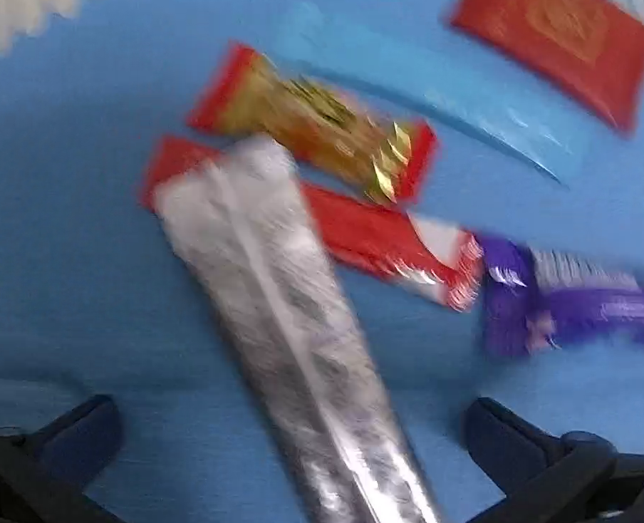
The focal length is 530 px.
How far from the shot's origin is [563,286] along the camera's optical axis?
15.2 cm

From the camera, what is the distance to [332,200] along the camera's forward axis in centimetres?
15.7

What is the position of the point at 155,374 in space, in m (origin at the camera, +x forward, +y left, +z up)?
(0.148, 0.049, -0.033)

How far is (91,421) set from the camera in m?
0.117

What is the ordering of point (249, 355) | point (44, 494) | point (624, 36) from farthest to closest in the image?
point (624, 36) > point (249, 355) > point (44, 494)

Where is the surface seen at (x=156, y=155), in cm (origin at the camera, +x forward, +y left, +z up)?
(15.8, 5.2, 3.3)

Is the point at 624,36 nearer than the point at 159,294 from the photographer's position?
No

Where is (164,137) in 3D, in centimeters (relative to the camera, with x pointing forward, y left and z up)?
(15.9, 4.9, 3.9)

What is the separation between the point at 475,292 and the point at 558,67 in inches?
3.59

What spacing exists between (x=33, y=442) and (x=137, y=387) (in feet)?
0.181

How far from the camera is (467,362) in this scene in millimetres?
155

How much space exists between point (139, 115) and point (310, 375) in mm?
98

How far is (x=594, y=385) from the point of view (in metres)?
0.157

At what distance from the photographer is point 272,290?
14.8cm

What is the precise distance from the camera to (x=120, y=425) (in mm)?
134

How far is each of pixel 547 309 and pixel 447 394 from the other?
40 mm

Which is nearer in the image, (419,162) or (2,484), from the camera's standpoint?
(2,484)

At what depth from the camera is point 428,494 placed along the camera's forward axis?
0.144 m

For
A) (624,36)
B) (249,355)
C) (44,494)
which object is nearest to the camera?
(44,494)

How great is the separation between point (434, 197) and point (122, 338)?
10.4 cm

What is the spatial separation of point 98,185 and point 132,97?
3.2 centimetres

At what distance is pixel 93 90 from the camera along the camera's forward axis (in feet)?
0.528
